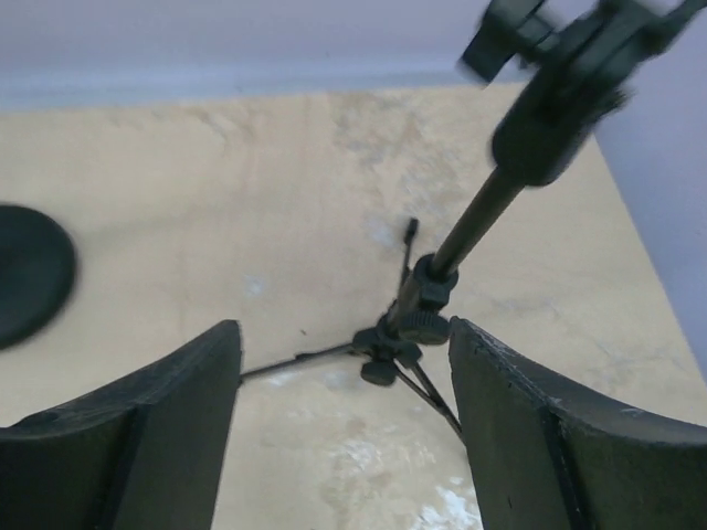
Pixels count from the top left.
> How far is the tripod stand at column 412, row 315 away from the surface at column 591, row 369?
Around 0.227 m.
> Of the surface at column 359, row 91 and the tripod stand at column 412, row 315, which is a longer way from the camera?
The surface at column 359, row 91, I'd say.
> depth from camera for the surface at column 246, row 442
0.311 m or so.
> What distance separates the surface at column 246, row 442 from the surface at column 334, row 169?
~0.225 m
